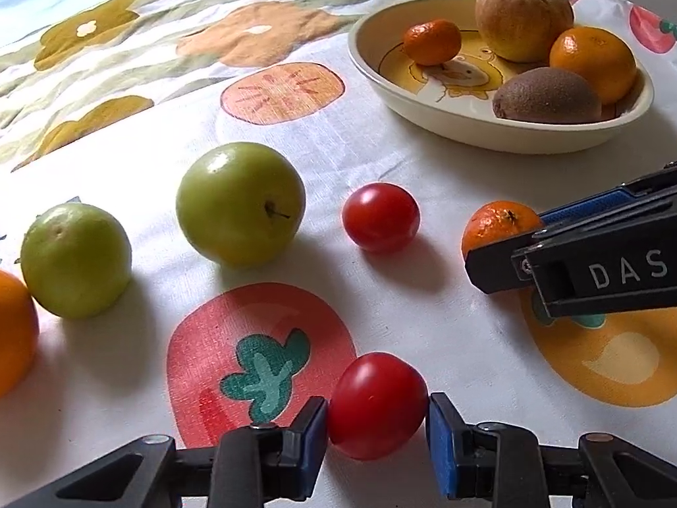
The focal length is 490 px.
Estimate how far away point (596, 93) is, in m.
0.261
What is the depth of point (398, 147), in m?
0.261
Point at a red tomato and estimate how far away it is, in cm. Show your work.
Location: (378, 405)
Edge pixels: (346, 455), (405, 361)
Span in the image = sqrt((405 - 346)**2 + (455 - 361)**2) = 111 px
True span ~ 3.3 cm
Distance from the camera = focal length * true span / span in the image = 490 * 3.3 / 111 = 14.6 cm
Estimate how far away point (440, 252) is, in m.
0.216
